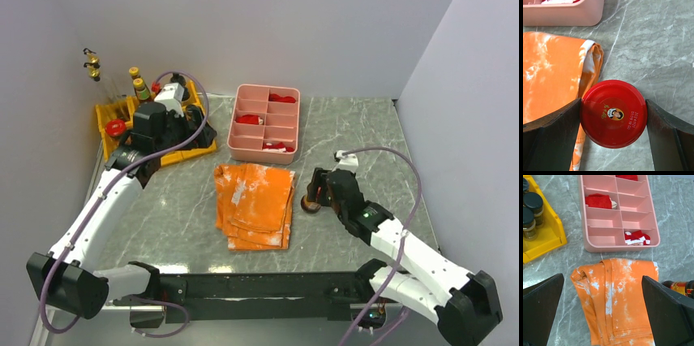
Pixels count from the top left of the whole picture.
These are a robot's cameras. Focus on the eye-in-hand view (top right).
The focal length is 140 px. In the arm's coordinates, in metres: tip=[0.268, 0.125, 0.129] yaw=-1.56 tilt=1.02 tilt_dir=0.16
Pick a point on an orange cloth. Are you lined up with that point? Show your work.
Orange cloth: pixel (540, 75)
Where the gripper would land if lowered vertically: (613, 102)
Error right in the picture ≈ -0.175 m
Error up in the picture ≈ 0.054 m
Picture right, in the arm's axes = (cos(yaw), sin(yaw)) = (cos(-1.56), sin(-1.56)) = (0.011, -1.000)
Picture up, in the arm's axes = (-sin(yaw), cos(yaw)) = (1.000, 0.011)
Move = error right * picture right + error up * picture up = -0.175 * (0.011, -1.000) + 0.054 * (1.000, 0.011) = (0.052, 0.176) m
Target = tip + move = (0.268, 0.125) + (0.052, 0.176) = (0.320, 0.301) m
Distance to move = sqrt(0.052^2 + 0.176^2) = 0.184 m
Lined up (within 0.02 m)? 0.184 >= 0.02, so no
